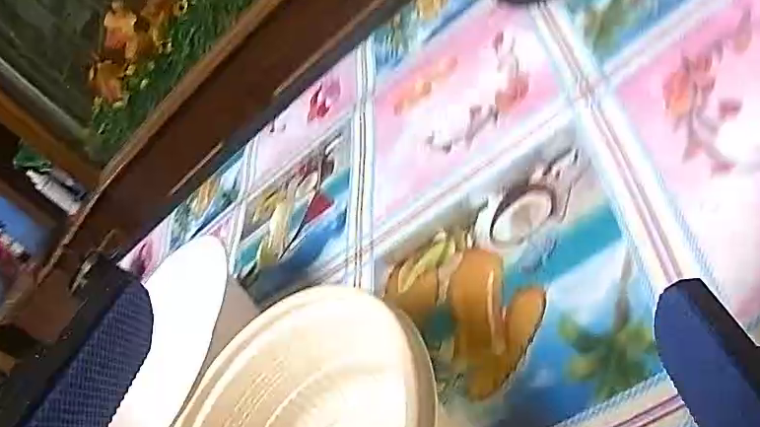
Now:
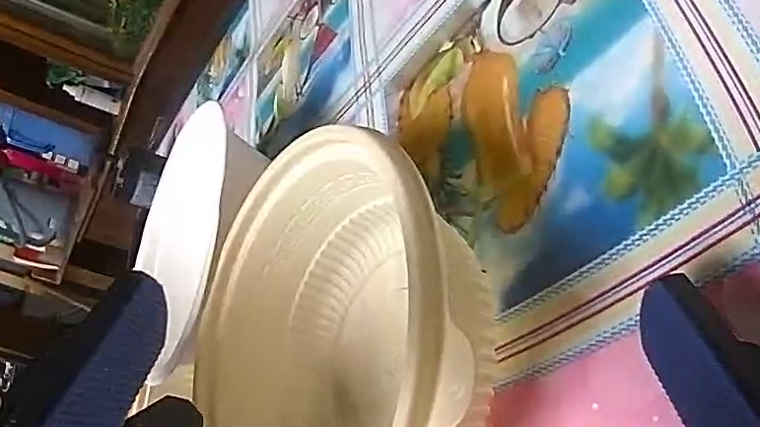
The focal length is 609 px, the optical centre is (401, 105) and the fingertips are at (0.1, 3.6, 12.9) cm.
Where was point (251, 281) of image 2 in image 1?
[225, 409]
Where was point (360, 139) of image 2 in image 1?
[363, 298]
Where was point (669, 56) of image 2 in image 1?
[635, 273]
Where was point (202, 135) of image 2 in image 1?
[198, 262]
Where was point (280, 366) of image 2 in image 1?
out of view
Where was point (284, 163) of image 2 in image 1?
[284, 308]
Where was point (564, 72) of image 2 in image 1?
[544, 275]
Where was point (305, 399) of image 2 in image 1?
out of view
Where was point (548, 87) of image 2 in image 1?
[529, 286]
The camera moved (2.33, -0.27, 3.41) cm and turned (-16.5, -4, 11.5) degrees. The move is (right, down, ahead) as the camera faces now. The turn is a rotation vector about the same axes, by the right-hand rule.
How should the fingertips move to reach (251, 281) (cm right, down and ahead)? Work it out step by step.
Same point in image 1: (225, 409)
Lens distortion: significant, but it mostly cancels in the depth
With the camera's turn undone = (225, 409) rotated by (16.5, 4, -11.5) degrees = (325, 232)
Parallax in x = 325 − 251 = 74 px
Pixels from centre = 325 − 401 = -76 px
Depth = (focal length × move right − pixels from centre × move ahead) ÷ parallax = (609 × 2.33 − (-76) × 3.41) ÷ 74 = (1418.97 − (-259.16)) ÷ 74 = 1678.13 ÷ 74 = 22.7 cm
Right of the camera ≈ -5.9 cm
Down from the camera ≈ 6.9 cm
From the fingertips = (right, down, depth) − fingertips = (-5.9, 6.9, 22.7) − (0.1, 3.6, 12.9) = (-6.0, 3.3, 9.8) cm
If I closed now, would that point be between the fingertips? no
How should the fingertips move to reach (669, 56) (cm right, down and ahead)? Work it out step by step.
Same point in image 1: (635, 273)
Lens distortion: too large to triangulate
Estimated depth ≈ 15.2 cm
Right of the camera ≈ 7.2 cm
Down from the camera ≈ -1.3 cm
From the fingertips = (right, down, depth) − fingertips = (7.2, -1.3, 15.2) − (0.1, 3.6, 12.9) = (7.1, -4.9, 2.3) cm
If I closed now, would that point be between the fingertips? no
